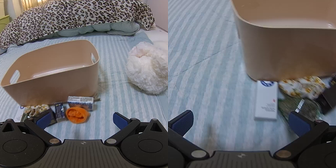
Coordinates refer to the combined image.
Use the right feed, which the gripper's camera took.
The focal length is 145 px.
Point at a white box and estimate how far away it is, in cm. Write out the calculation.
Position in the image: (266, 101)
Edge pixels: (255, 99), (277, 101)
Size in the image = sqrt((277 - 255)^2 + (101 - 99)^2) = 22 px
Actual size: about 3.2 cm
Distance from the camera = focal length * actual size / size in the image = 145 * 3.2 / 22 = 21.1 cm
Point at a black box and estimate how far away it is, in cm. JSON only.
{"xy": [334, 96], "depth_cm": 18.7}
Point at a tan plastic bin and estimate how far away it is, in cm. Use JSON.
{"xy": [305, 49], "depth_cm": 16.7}
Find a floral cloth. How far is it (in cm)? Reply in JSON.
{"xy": [301, 85], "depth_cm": 19.0}
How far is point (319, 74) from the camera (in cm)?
22.5
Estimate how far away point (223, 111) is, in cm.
21.1
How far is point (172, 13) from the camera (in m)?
0.384
